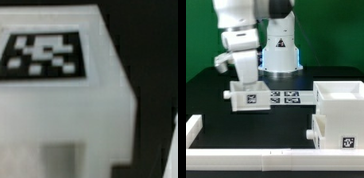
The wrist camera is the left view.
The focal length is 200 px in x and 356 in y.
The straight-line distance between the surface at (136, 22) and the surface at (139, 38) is 0.6 centimeters.
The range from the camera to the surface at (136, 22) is 13.1 centimeters.
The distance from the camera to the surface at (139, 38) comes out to 13.3 centimeters.
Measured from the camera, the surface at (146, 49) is 13.5 centimeters away.
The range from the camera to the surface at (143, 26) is 13.2 centimeters.
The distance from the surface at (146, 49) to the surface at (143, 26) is 0.9 centimeters.
